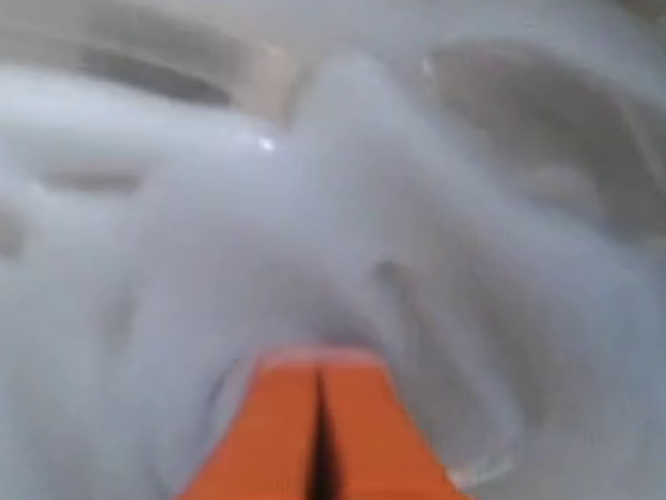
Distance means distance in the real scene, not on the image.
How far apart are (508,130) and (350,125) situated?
0.020 metres

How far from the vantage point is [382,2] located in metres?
0.111

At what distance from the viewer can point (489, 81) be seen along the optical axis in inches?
4.55

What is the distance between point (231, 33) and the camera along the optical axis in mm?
110

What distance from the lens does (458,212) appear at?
121 mm

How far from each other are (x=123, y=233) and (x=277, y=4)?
34 millimetres

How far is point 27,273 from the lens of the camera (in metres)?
0.115

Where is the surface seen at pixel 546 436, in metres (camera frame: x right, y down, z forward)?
(0.029, 0.025, 0.131)

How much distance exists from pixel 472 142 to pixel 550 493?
51 millimetres

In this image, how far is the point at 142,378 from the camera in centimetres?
12.1

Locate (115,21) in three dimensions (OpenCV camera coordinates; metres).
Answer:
(-0.025, -0.027, 0.108)

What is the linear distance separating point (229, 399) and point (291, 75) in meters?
0.042

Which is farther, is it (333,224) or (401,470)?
(333,224)

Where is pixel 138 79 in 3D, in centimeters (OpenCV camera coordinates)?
(-2.3, -2.0, 11.0)

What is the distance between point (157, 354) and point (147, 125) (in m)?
0.029

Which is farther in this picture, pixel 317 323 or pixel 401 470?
pixel 317 323

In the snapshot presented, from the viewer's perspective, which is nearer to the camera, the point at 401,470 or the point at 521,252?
the point at 401,470

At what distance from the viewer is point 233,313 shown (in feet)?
0.394

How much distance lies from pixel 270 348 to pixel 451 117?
0.038 metres

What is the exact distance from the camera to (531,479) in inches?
5.21

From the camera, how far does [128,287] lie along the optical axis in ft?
0.384
